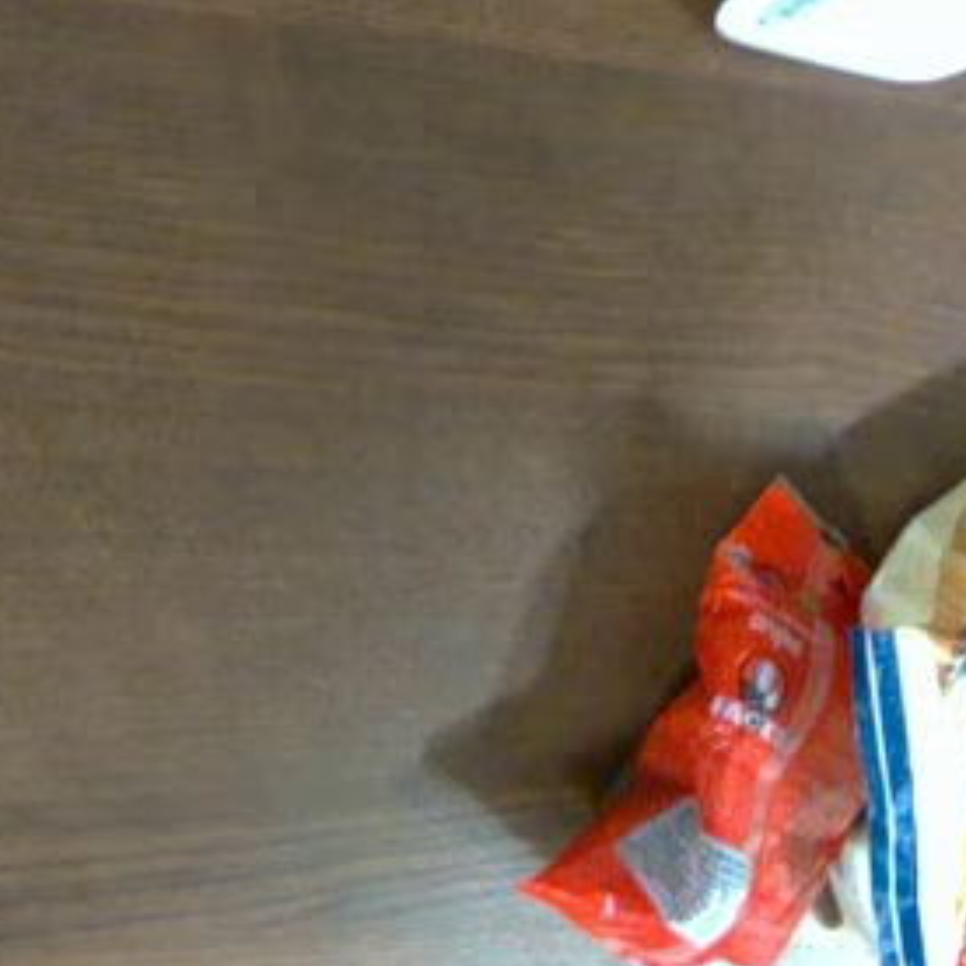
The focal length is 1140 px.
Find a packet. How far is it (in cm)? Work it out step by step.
Location: (684, 883)
Opposite edges: (629, 961), (860, 561)
Size in the image = sqrt((860 - 629)^2 + (961 - 561)^2) = 462 px
Actual size: about 14.3 cm
Distance = focal length * actual size / size in the image = 1140 * 14.3 / 462 = 35.3 cm
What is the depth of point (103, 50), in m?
0.32
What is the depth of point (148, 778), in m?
0.34
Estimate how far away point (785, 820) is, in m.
0.35
